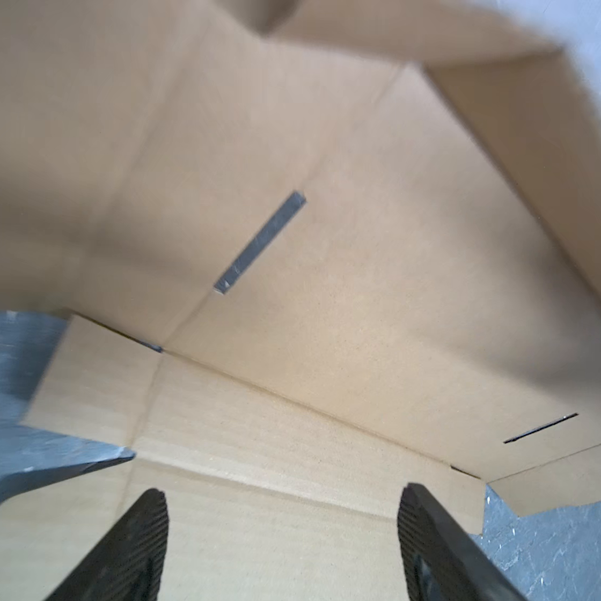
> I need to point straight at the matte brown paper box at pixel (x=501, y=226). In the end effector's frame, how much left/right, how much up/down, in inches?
right: 3.4 in, up: 2.0 in
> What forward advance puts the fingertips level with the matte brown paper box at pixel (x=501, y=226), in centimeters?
7.8 cm
